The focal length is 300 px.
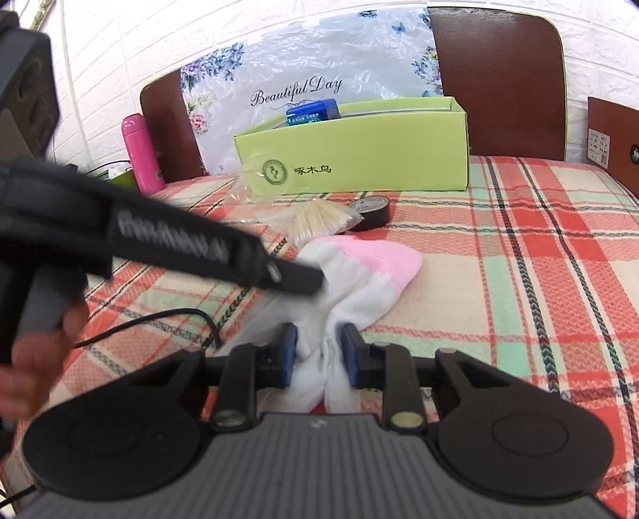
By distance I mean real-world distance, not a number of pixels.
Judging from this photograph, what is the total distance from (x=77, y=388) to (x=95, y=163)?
92.7 cm

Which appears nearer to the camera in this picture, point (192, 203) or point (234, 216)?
point (234, 216)

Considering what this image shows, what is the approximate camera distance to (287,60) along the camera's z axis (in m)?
0.423

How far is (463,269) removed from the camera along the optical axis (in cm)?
20.2

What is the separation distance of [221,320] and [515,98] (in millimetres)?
477

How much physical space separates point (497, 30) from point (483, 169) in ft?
0.751

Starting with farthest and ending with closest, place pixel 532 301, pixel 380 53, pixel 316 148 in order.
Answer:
pixel 380 53
pixel 316 148
pixel 532 301

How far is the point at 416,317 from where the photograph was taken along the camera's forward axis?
0.569 feet

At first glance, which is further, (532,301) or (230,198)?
(230,198)

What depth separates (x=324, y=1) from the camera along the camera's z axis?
36.3 centimetres

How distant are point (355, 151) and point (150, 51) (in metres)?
0.589

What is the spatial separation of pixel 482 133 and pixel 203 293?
0.436 m

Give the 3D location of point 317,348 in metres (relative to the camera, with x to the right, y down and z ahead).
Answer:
(-0.001, 0.038, 0.127)

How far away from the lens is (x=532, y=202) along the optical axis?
255 millimetres

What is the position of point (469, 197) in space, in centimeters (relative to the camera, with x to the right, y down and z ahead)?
(15.9, -6.6, 28.9)

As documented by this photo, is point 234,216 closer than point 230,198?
Yes

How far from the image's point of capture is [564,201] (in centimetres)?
24.4

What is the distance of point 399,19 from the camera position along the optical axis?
332 millimetres

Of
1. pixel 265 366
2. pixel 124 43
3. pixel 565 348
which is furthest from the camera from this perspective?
pixel 124 43

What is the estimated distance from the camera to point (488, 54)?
315mm

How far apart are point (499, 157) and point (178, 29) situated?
2.163ft

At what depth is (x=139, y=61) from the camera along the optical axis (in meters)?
0.516

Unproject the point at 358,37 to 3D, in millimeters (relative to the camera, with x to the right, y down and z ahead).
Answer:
(59, -337, 368)
